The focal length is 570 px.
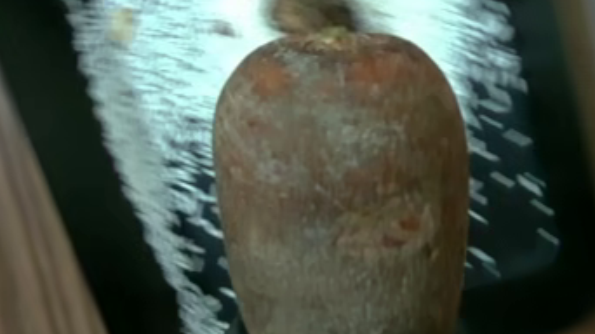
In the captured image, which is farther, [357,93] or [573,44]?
[573,44]

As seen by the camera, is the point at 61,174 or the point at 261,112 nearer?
the point at 261,112

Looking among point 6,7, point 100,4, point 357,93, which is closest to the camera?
point 357,93

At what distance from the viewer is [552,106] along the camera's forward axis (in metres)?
0.215

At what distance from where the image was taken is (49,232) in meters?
0.261

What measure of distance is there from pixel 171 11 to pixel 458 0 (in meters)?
0.113

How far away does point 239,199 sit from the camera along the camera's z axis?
2.80 inches

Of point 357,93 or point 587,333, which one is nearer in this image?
point 357,93

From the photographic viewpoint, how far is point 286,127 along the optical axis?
0.067 m

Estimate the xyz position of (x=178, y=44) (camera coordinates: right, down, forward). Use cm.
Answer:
(-4.7, -4.9, 22.8)

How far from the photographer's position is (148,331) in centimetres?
24.4

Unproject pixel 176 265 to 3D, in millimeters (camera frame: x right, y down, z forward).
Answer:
(-51, 42, 253)

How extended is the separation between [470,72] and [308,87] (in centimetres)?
16.5

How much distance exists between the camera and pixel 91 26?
232 mm

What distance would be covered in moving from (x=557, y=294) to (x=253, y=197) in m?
0.194

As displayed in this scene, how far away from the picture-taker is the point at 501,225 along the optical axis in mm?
232

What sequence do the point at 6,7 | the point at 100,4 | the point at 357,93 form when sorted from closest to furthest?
the point at 357,93
the point at 6,7
the point at 100,4

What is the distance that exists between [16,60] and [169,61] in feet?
0.175

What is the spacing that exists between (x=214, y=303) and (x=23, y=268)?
87mm

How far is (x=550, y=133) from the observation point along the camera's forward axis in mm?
218

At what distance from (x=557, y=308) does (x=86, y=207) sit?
0.186 meters

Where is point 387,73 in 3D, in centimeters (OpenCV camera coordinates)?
(1.1, -1.2, 7.0)

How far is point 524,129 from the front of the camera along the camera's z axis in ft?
0.721
